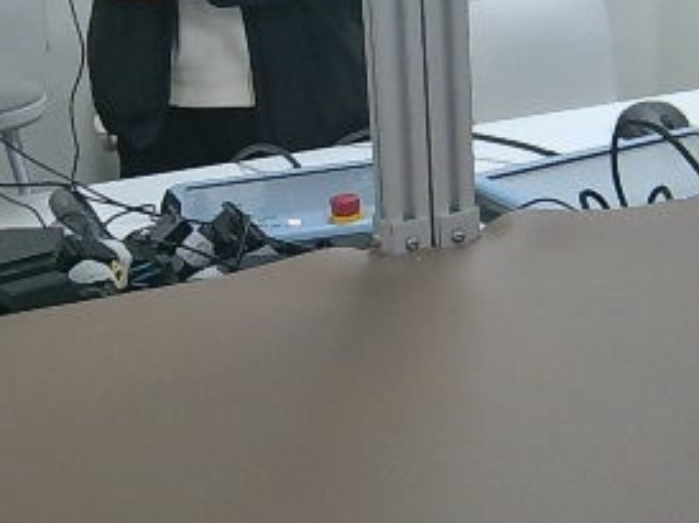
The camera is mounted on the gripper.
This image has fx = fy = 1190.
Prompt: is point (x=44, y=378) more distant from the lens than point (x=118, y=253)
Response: No.

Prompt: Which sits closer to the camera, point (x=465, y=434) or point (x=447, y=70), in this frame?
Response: Point (x=465, y=434).

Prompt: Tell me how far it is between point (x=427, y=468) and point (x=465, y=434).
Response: 34 millimeters.

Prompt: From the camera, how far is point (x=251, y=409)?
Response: 600 millimeters.

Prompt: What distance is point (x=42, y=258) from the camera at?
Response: 797 millimeters.

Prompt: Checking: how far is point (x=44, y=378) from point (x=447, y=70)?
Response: 316 millimeters.

